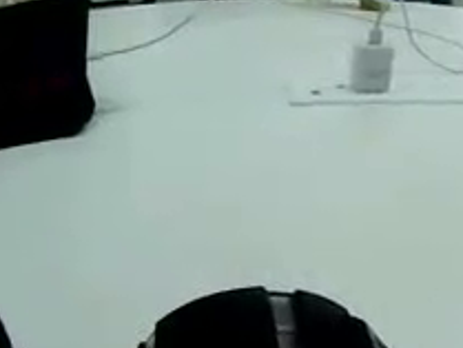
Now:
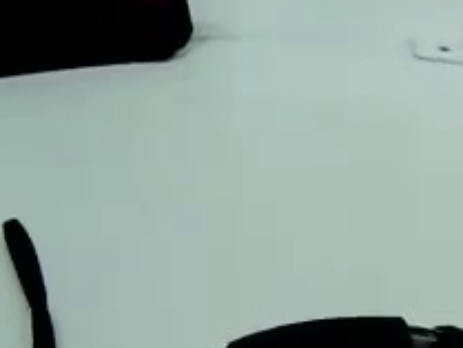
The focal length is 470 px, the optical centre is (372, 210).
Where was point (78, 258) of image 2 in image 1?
[30, 310]
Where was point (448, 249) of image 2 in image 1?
[327, 260]
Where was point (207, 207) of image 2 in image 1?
[128, 255]
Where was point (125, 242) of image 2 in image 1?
[66, 292]
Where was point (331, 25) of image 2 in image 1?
[215, 84]
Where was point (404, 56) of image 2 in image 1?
[281, 104]
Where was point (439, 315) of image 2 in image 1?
hidden
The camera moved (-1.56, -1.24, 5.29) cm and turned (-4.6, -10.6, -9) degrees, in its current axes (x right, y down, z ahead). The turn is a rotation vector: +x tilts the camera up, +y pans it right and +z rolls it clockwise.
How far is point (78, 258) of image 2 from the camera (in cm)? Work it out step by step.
Same point in image 1: (30, 310)
Lens distortion: too large to triangulate
Estimated depth ≈ 19.5 cm
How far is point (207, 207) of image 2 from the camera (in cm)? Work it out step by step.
Same point in image 1: (128, 255)
Lens distortion: too large to triangulate
Estimated depth ≈ 23.3 cm
